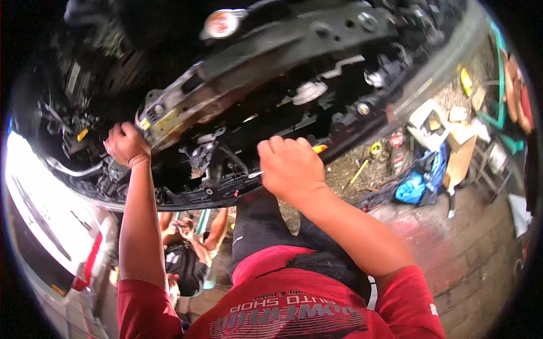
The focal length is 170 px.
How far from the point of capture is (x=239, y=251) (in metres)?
0.524

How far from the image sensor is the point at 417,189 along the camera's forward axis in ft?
3.602

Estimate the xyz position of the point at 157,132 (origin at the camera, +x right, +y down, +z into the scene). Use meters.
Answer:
(-0.246, -0.083, 0.305)

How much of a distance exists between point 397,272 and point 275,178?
0.289m

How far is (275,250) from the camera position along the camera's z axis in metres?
0.463

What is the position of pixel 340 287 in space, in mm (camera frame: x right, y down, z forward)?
(136, 233, 273)

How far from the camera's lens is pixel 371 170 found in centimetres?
124.5

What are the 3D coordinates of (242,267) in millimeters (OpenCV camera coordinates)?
(-93, 292, 469)

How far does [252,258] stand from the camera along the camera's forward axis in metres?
0.475

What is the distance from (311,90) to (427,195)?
160.0 cm

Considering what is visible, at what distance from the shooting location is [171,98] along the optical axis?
0.798 feet

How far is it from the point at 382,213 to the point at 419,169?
57.8 cm

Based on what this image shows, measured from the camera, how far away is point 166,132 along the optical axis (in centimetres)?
30.5

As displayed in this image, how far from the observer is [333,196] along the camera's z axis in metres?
0.294

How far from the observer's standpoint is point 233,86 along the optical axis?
0.805 ft
